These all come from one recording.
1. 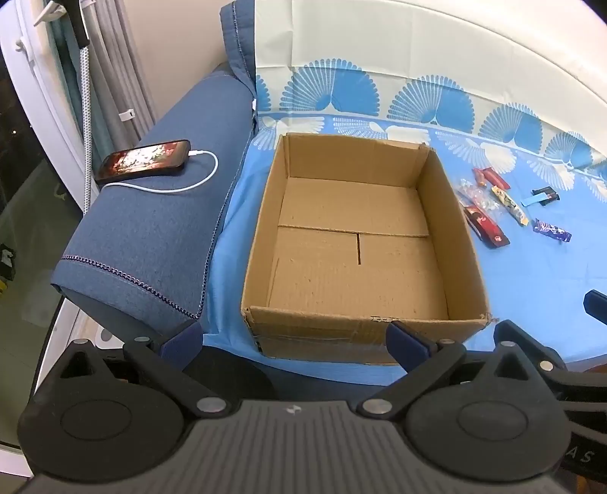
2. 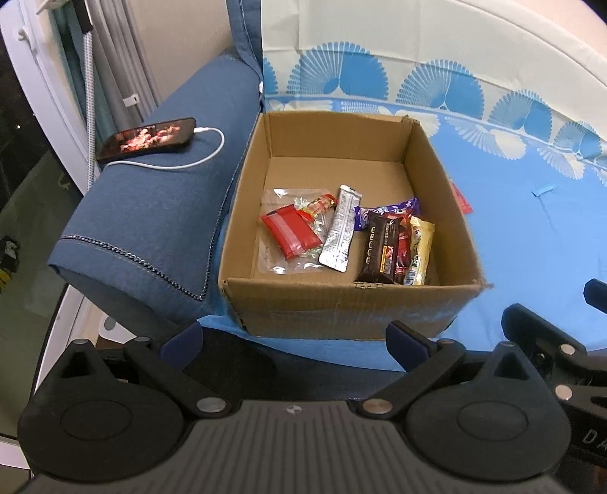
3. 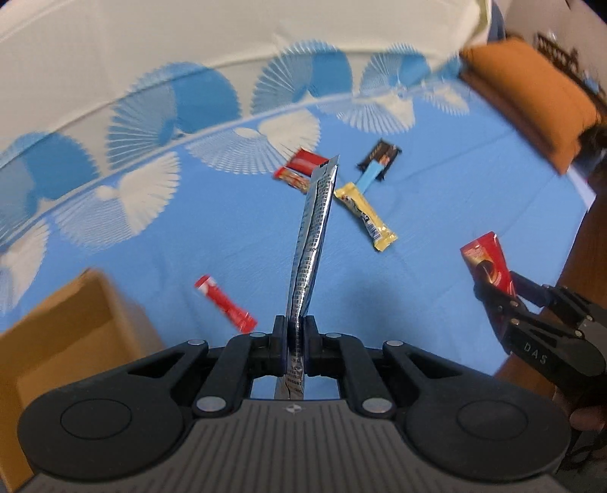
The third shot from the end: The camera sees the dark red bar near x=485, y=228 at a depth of 19.0in.
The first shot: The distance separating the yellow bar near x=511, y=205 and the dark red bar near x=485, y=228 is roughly 5.5in.
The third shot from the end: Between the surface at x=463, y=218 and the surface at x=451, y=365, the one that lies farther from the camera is the surface at x=463, y=218.
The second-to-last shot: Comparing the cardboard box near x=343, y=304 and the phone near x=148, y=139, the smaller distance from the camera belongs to the cardboard box.
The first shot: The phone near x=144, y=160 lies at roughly 15.1in from the camera.
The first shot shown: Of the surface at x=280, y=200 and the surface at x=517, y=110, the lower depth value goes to the surface at x=280, y=200.
